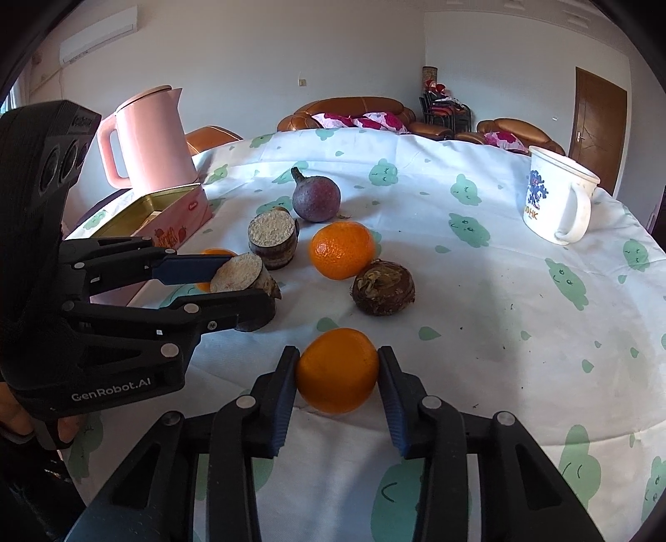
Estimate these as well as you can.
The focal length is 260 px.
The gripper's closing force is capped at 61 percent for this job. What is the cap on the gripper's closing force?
The closing force is capped at 61 percent.
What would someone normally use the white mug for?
Drinking beverages.
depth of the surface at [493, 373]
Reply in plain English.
The camera is 4.7 inches from the surface at [493, 373].
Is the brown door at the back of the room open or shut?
The brown door looks shut.
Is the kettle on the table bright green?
No, it's pink.
